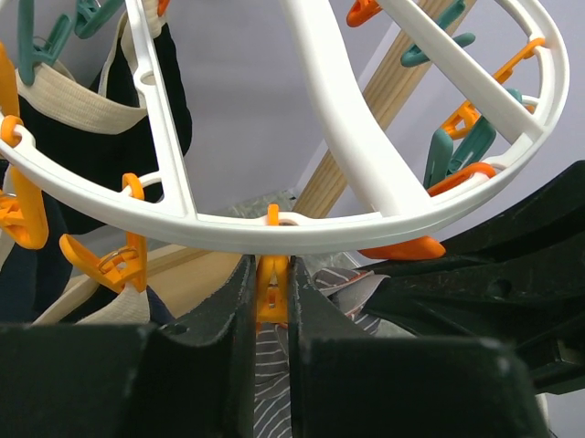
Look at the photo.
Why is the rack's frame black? The rack's frame is actually white, not black.
Is the point at x=47, y=393 farther from the camera than the point at x=339, y=56, or is it the other way around? The point at x=339, y=56
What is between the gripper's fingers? An orange clip
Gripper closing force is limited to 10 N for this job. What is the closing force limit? The closing force limit is 10 N.
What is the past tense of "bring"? Brought
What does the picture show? A dark gripper reaches toward an orange clip on a white plastic hanging rack that has orange and green clips and some cloth hanging from it.
Please compare the point at x=216, y=390 and the orange clothespin at x=271, y=303 and say which is nearer to the camera. The point at x=216, y=390
For this image, determine the depth of the point at x=303, y=268. I need it in mm. 126 millimetres
